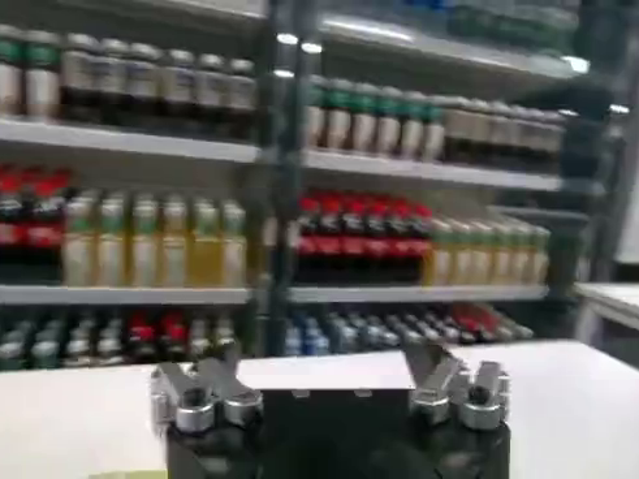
Can you tell if the spot at pixel (283, 272) is more than 150cm away from the camera?

no

How far away from the viewer does the spot at pixel (232, 86) sit? A rough figure will do.

106cm.

What's the distance to the spot at pixel (616, 181) from the camera position? A rough figure will do.

254cm from the camera.

Is the spot at pixel (143, 129) located more distant from the camera compared to the spot at pixel (634, 224)?

no

Report the point-to-point distance between the spot at pixel (634, 224) and the spot at pixel (283, 272). A rough figure will do.

My estimate is 257cm.

What is the depth value of the spot at pixel (397, 216)? A rough figure will do.

I'd say 126cm.

